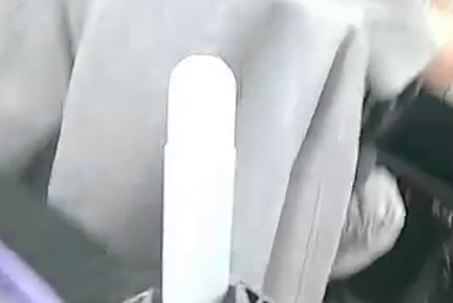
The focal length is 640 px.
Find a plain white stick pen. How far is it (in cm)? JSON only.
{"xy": [200, 155], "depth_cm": 12.0}
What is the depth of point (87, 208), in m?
0.661
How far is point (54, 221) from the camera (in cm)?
51.7
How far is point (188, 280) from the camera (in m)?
0.127
